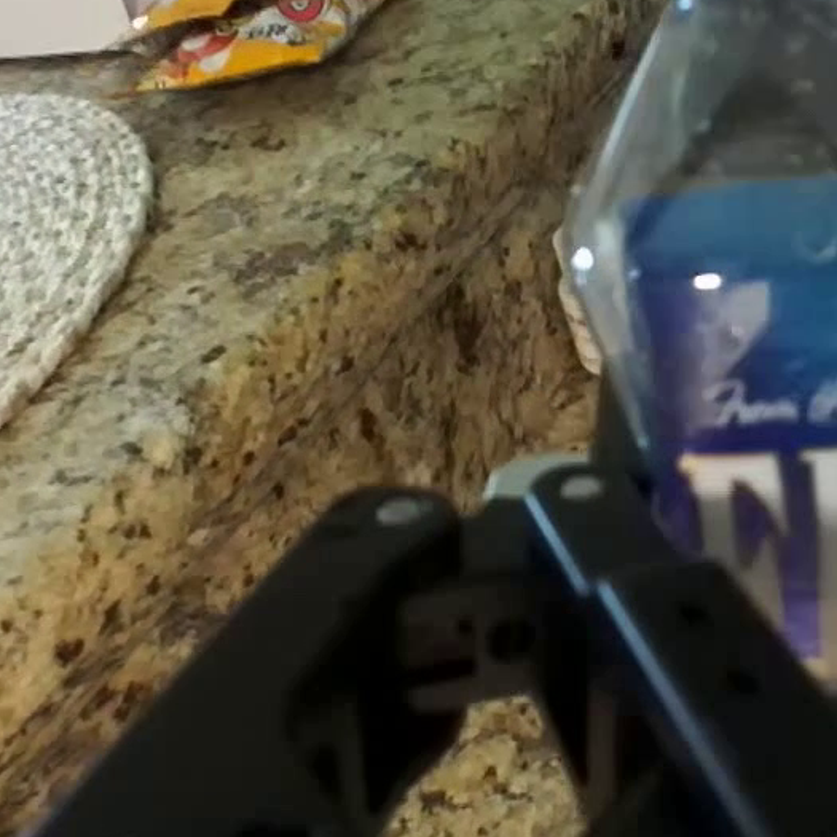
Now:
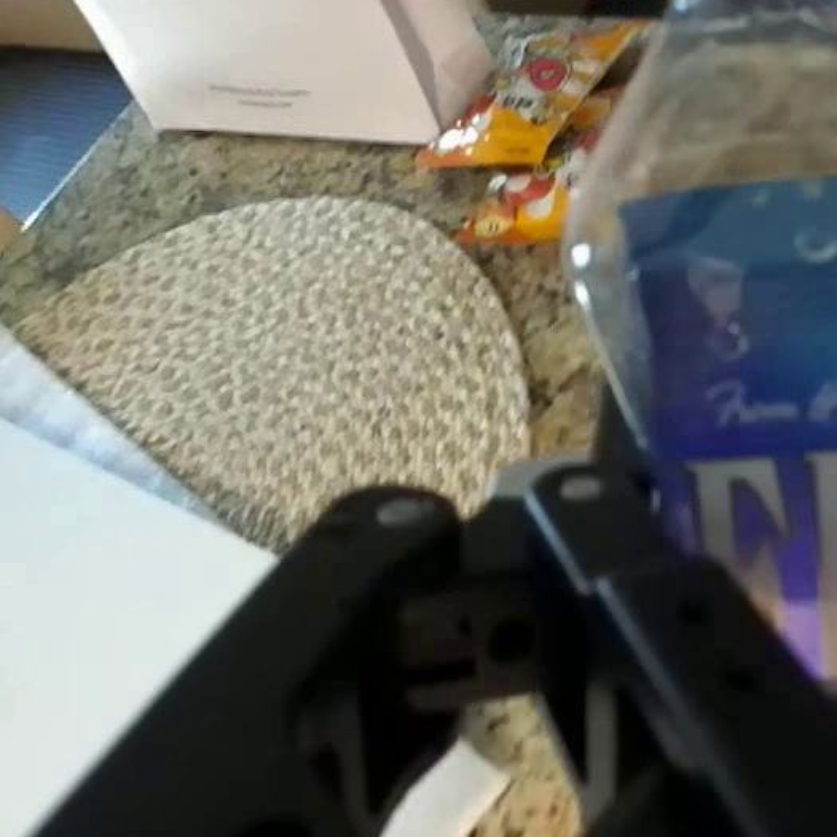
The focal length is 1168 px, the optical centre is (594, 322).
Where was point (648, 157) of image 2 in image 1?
moved
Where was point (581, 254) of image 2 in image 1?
moved
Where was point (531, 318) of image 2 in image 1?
[179, 164]
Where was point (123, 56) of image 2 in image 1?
out of view
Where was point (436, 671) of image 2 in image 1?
on the gripper
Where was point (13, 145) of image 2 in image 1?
out of view
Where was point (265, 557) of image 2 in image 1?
out of view
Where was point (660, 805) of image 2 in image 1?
on the gripper
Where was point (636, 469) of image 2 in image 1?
on the gripper
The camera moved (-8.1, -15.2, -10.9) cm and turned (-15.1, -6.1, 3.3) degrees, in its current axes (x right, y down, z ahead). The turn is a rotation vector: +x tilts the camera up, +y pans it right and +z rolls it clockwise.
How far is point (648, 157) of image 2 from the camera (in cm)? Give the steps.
Match in image 1: it moved, so can't triangulate
Estimated depth: about 13.0 cm
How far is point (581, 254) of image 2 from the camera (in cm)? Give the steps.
Match in image 1: it moved, so can't triangulate
Estimated depth: about 13.3 cm
